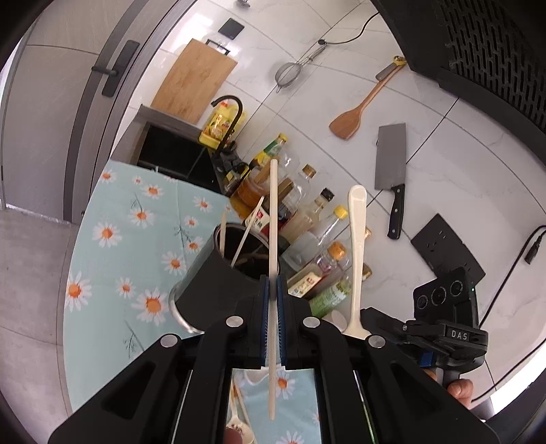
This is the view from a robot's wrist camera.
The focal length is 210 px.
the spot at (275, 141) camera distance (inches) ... 27.2
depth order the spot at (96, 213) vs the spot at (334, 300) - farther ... spot at (334, 300)
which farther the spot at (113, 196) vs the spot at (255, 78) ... spot at (255, 78)
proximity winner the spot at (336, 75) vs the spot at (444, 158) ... spot at (444, 158)
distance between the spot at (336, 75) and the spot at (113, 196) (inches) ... 32.4
